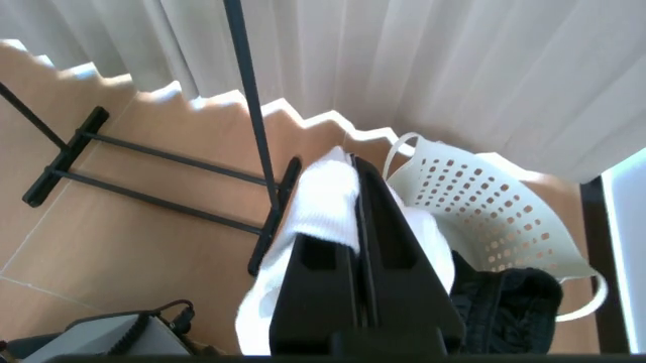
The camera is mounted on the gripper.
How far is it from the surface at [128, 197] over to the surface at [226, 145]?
Roughly 0.358 meters.
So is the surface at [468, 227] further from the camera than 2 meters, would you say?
Nope
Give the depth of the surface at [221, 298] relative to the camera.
The surface at [221, 298] sits about 0.916 meters away.
